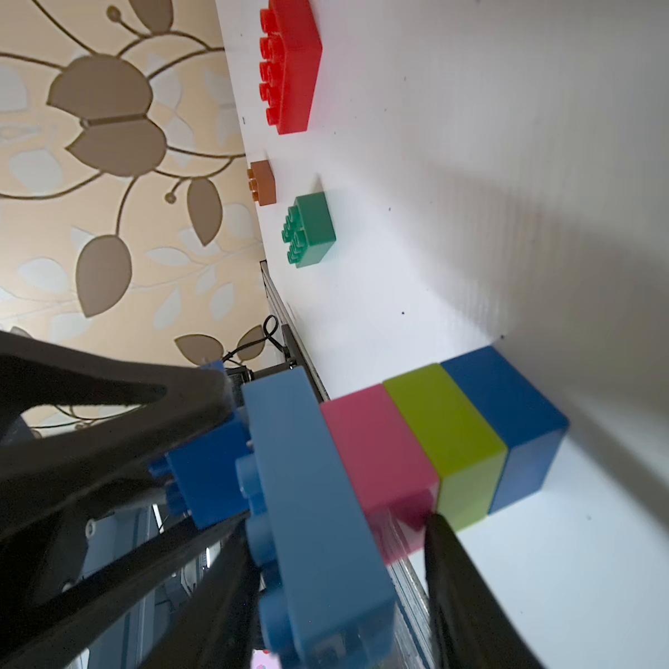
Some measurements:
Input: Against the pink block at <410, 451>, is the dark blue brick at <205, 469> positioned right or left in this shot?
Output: left
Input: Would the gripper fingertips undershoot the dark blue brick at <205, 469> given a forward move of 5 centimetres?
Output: Nope.
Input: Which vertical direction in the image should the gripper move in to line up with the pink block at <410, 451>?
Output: up
